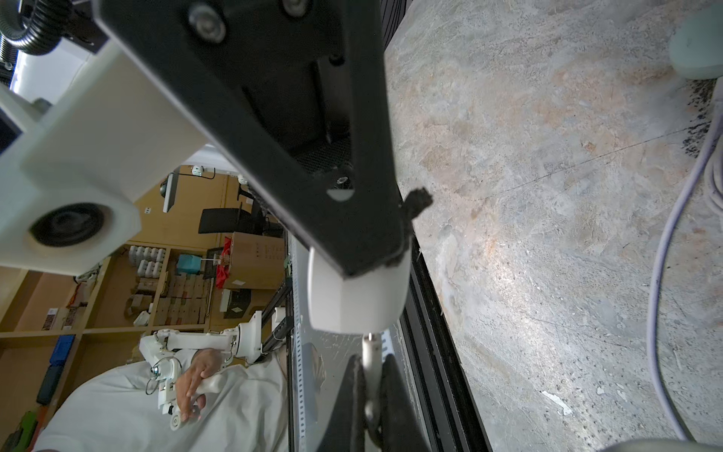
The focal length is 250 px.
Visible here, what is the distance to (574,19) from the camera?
0.847 feet

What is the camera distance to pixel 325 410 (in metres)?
0.52

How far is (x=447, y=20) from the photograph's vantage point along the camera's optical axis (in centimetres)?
41.0

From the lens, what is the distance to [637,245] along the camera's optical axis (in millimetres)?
196

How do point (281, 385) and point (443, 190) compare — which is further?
point (281, 385)

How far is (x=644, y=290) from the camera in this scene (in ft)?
0.62

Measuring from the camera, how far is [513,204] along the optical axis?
0.917 ft

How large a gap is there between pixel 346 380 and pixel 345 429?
1.7 cm

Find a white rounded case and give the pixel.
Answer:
(356, 298)

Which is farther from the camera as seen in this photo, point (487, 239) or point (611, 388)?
point (487, 239)

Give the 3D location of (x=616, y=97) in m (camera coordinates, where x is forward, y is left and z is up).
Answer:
(0.221, -0.217, 0.102)

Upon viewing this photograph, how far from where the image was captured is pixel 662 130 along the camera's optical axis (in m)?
0.20

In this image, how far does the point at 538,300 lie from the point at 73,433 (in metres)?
1.19

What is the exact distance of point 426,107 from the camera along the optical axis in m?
0.42

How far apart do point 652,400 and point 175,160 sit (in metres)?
0.32

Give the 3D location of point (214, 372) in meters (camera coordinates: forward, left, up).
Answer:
(0.786, 0.477, -0.431)

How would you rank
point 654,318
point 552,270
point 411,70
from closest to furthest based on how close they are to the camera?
point 654,318
point 552,270
point 411,70

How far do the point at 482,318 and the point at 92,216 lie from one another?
318 millimetres
